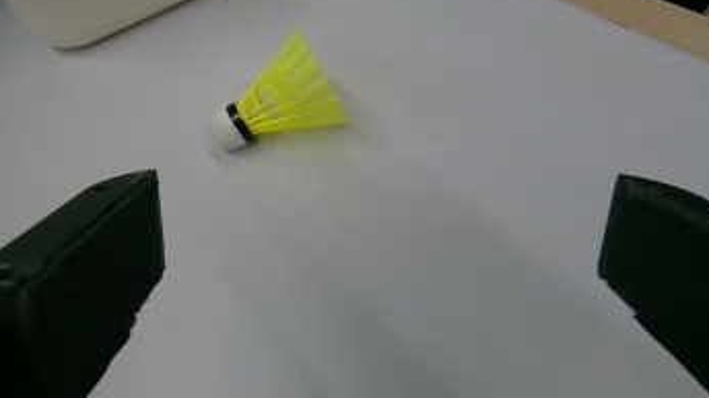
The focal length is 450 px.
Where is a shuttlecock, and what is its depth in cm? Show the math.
Location: (279, 106)
Endpoints: (215, 139), (323, 75)
Span in the image = √((323 - 215)² + (139 - 75)²) = 126 px
True span ≈ 7.7 cm
Depth = focal length · true span / span in the image = 450 · 7.7 / 126 = 27.5 cm
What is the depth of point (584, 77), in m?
0.312
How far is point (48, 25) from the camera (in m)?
0.332
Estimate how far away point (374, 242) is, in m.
0.238
